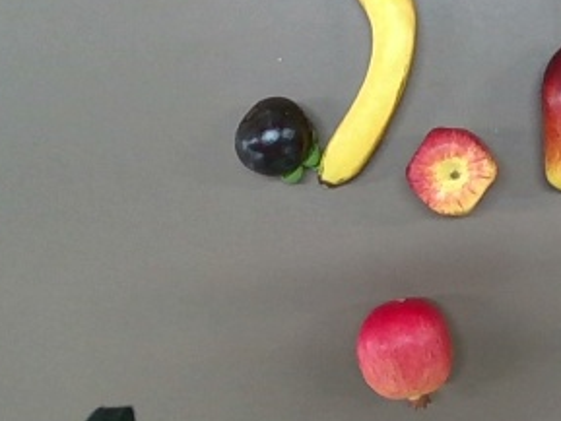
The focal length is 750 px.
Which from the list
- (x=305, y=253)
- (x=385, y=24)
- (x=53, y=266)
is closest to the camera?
(x=385, y=24)

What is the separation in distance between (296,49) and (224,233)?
16.6 cm

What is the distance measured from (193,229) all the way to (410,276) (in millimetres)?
187

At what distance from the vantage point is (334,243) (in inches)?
25.11

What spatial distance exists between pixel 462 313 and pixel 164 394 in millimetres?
268

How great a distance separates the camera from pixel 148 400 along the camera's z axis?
2.283 feet

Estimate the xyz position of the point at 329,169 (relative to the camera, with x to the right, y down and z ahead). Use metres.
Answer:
(0.039, -0.033, 0.599)

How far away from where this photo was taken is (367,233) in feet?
2.07

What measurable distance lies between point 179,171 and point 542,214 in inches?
11.97

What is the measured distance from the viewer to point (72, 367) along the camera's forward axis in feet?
2.31

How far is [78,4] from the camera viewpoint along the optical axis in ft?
2.11

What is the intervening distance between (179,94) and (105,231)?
135mm

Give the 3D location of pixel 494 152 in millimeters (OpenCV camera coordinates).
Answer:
(174, -47, 596)

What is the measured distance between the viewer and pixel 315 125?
62.4cm

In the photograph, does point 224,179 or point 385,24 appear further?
point 224,179

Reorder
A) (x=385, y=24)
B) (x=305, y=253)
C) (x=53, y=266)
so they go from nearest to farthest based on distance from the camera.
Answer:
1. (x=385, y=24)
2. (x=305, y=253)
3. (x=53, y=266)

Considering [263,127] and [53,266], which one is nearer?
[263,127]

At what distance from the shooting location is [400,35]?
1.849 ft

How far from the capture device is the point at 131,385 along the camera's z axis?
0.70 m

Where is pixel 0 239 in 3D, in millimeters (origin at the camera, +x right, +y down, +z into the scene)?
(-234, 22, 697)

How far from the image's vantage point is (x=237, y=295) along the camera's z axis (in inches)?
26.08

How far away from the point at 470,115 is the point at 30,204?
380mm

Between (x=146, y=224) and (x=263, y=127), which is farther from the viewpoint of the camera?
(x=146, y=224)
